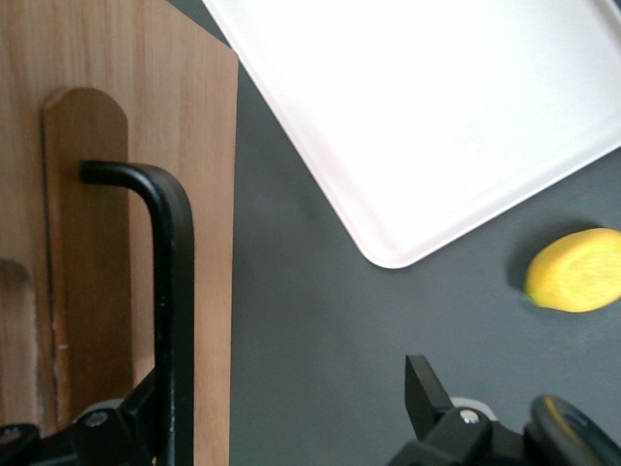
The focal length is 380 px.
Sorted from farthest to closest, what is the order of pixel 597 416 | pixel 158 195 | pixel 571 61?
pixel 597 416 → pixel 571 61 → pixel 158 195

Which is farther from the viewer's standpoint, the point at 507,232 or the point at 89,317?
the point at 507,232

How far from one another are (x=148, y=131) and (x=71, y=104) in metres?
0.04

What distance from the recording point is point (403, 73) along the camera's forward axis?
33.3 centimetres

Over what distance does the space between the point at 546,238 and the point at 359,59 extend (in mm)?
231

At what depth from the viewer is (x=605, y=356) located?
0.33 metres

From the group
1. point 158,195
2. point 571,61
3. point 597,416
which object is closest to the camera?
point 158,195

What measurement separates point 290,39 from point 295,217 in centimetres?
17.2

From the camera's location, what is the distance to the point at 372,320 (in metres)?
0.38

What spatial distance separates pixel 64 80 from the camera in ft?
0.36

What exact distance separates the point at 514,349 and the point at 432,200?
0.521 ft

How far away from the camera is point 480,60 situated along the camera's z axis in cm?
31.6

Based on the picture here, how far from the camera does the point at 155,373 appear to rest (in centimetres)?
11.2

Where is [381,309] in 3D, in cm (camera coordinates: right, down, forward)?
(6.6, 7.6, 37.3)

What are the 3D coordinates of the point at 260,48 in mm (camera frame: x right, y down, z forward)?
(-53, -181, 363)

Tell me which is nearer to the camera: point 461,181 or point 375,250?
point 461,181

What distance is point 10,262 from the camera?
10.1 cm

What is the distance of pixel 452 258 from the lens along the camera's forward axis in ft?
1.14

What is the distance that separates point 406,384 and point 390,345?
0.824ft

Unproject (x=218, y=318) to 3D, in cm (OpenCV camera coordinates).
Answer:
(-5.3, 4.7, 20.4)

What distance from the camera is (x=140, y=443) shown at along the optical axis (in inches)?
4.16

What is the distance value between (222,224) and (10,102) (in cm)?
11.4

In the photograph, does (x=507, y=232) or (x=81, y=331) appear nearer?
(x=81, y=331)
